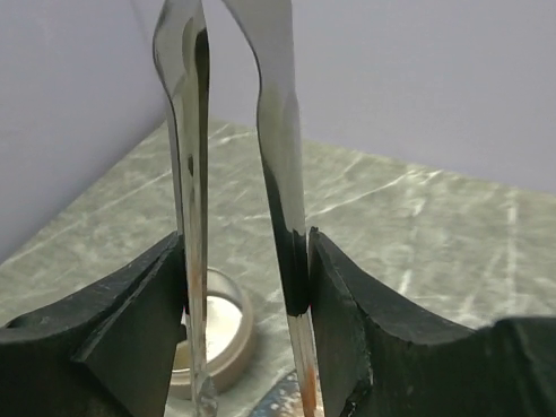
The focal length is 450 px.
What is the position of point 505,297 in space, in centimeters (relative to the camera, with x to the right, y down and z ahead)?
(21.8, 8.5, 43.6)

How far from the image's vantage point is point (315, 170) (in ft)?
1.991

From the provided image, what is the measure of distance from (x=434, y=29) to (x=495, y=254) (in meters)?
0.246

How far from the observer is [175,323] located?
12.8 cm

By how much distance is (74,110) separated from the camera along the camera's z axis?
62.8cm

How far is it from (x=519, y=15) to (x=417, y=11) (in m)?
0.097

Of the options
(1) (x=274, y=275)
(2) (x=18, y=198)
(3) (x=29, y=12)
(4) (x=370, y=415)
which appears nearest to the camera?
(4) (x=370, y=415)

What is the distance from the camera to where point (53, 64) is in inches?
22.92

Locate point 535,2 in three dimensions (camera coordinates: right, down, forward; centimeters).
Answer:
(23.8, -19.1, 40.8)

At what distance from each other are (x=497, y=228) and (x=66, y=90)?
0.585 m

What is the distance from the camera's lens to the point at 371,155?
61.4 cm

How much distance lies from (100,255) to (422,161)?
0.430 m

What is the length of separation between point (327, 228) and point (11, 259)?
16.08 inches

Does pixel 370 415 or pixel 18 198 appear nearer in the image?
pixel 370 415

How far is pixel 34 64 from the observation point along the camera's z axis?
56.0cm

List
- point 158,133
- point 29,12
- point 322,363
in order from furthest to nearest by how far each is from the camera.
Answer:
point 158,133 → point 29,12 → point 322,363

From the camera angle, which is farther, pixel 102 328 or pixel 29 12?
pixel 29 12

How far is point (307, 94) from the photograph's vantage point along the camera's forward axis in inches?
24.16

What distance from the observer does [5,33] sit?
20.35 inches

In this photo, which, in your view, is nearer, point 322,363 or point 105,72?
point 322,363

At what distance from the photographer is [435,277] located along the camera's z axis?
18.24 inches

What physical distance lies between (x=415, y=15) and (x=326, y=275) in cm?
44.6

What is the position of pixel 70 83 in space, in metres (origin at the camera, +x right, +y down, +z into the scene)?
(-0.296, -0.179, 0.612)
